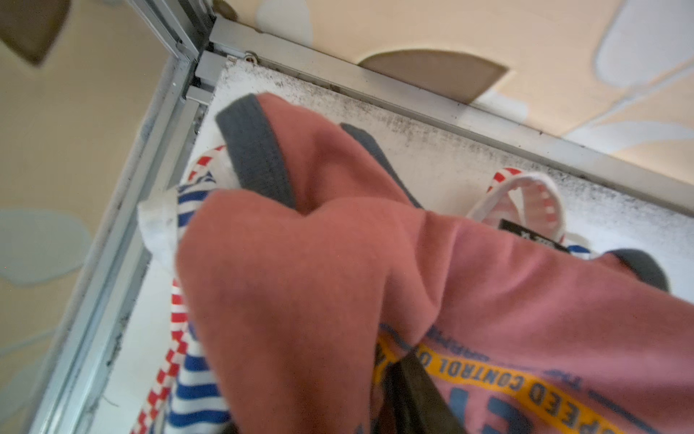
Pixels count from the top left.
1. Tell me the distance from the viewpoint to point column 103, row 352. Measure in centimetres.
16.8cm
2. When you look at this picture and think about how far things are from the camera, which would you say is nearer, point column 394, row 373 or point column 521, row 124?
point column 394, row 373
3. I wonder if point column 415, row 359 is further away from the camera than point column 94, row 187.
no
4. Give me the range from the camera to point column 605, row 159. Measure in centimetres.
20.3cm
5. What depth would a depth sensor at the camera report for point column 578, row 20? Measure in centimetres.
12.5cm
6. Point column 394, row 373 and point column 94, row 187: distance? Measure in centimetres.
24.0cm
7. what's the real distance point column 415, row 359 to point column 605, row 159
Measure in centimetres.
24.7cm
